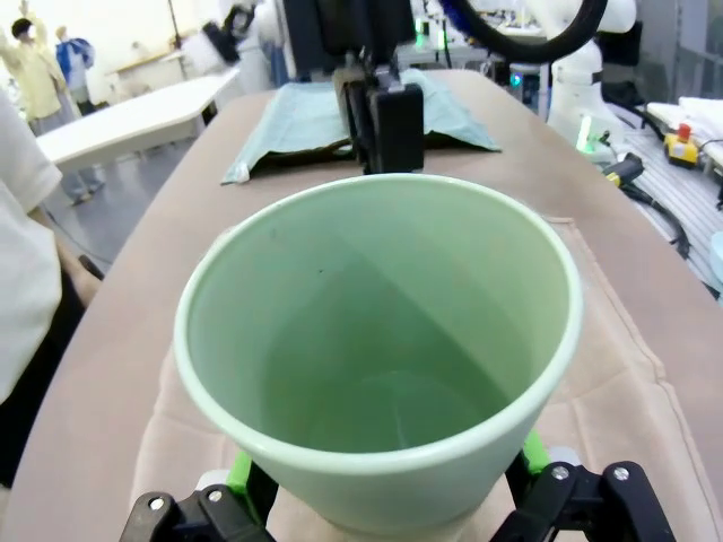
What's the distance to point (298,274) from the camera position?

About 5.1 inches

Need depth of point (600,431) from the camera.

About 7.7 inches

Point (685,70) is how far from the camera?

About 94.8 inches

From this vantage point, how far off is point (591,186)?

About 16.7 inches

